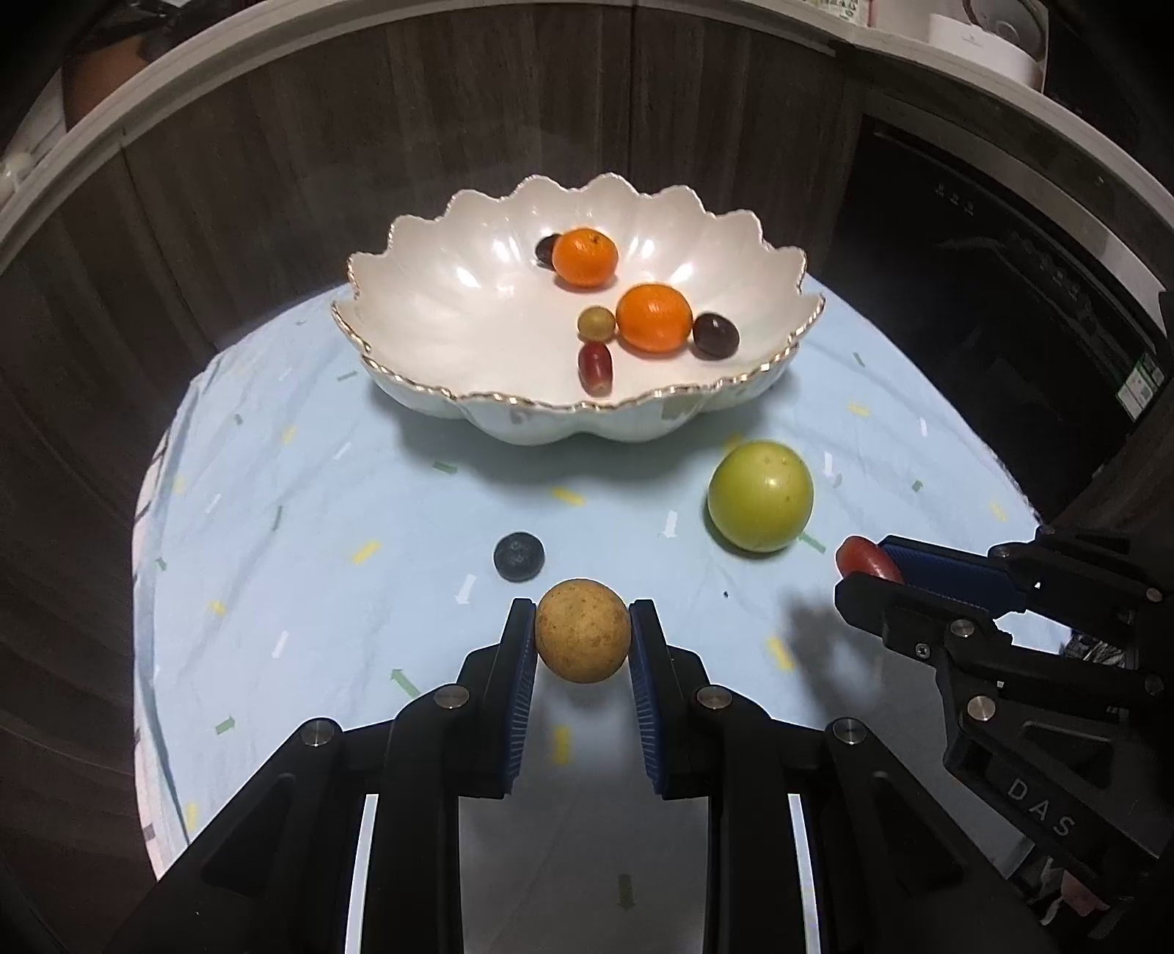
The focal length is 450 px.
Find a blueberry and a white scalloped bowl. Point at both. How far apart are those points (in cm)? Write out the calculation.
Blueberry: at (519, 555), depth ≈ 18.7 cm
White scalloped bowl: at (454, 319), depth ≈ 28.5 cm
Difference across the image ≈ 15.9 cm
Depth difference = 28.5 - 18.7 = 9.8 cm
Straight-line distance = √(difference across the image² + depth difference²) = √(15.9² + 9.8²) = 18.7 cm
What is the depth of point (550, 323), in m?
0.28
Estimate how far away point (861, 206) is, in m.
0.52
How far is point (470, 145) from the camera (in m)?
0.38
